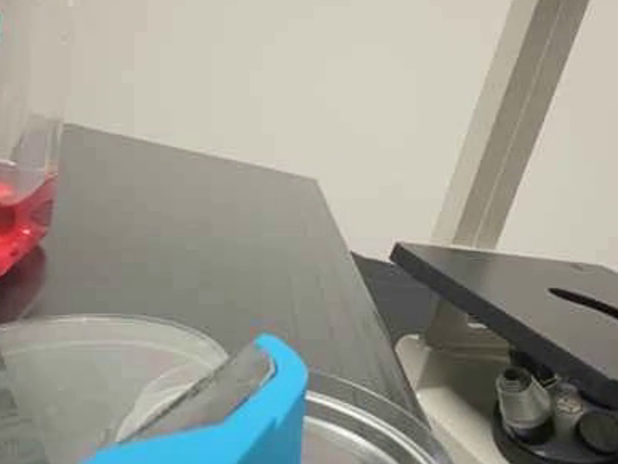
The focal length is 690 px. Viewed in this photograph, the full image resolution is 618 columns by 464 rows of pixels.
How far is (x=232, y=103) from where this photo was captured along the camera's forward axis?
40.56 inches

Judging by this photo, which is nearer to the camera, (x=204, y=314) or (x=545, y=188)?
(x=204, y=314)

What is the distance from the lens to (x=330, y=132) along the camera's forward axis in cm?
104.9

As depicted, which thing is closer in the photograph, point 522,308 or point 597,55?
point 522,308

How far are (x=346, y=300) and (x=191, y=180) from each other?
23.4 centimetres

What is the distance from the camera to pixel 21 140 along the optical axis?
268mm

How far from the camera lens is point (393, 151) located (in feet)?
3.49

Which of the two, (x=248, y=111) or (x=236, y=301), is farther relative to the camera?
(x=248, y=111)

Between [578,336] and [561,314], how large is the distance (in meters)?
0.03

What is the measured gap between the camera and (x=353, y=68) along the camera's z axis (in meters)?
1.03

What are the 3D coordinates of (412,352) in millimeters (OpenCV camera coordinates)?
(64, 76, 434)

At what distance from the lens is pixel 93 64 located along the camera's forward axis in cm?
100.9

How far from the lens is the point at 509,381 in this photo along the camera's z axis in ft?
1.13

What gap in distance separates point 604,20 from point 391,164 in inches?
13.64

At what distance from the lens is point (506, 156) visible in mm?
463

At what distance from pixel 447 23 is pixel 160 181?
2.083 ft

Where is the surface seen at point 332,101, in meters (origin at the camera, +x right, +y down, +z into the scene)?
(0.033, -0.189, 1.037)
